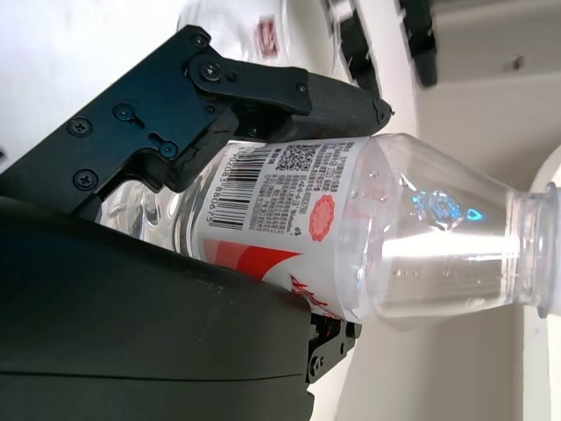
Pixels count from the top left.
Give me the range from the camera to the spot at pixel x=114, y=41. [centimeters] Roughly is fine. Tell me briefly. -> Around 17 centimetres.
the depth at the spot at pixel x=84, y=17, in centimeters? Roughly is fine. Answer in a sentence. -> The depth is 16 centimetres.
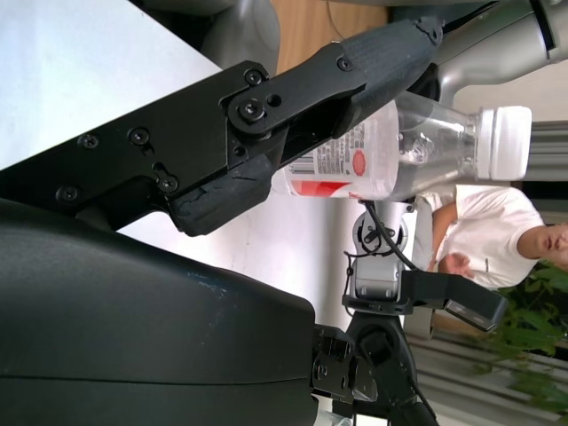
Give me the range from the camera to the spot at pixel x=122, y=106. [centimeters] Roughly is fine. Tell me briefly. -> Around 18 centimetres.
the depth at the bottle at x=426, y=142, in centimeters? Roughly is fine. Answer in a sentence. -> The depth is 16 centimetres.
